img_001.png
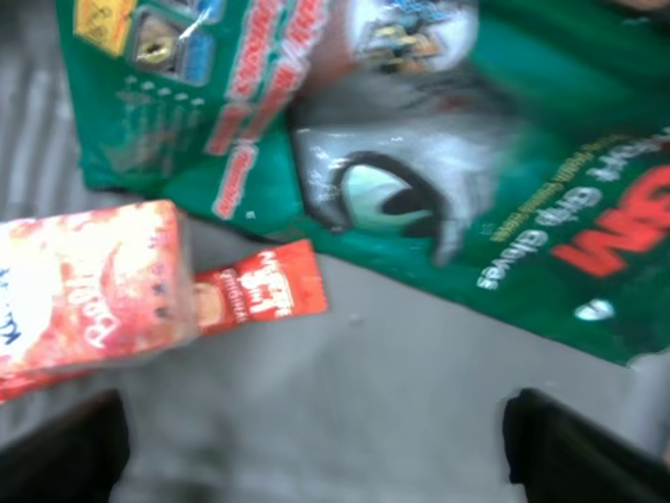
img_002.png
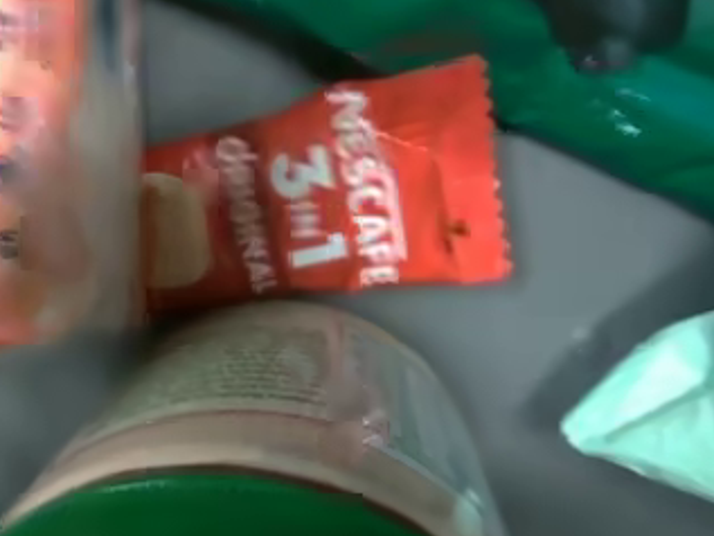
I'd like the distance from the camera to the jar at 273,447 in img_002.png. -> Roughly 6.7 centimetres from the viewpoint.
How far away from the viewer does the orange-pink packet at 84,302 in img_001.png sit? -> It's about 15.8 centimetres away.
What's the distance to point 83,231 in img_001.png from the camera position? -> 16.2 centimetres, roughly.
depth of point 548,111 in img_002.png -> The depth is 10.9 centimetres.
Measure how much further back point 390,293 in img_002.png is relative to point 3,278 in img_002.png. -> The gap is 4.1 centimetres.
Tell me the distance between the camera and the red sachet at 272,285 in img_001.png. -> It's 19.2 centimetres away.
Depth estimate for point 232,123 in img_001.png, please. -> Roughly 14.1 centimetres.
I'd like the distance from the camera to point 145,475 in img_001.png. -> The camera is 20.3 centimetres from point 145,475 in img_001.png.
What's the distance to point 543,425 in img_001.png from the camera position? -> Somewhere near 8.3 centimetres.
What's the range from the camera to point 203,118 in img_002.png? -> It's 11.6 centimetres away.
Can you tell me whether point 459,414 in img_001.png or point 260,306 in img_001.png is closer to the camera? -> Point 260,306 in img_001.png is the nearer one.
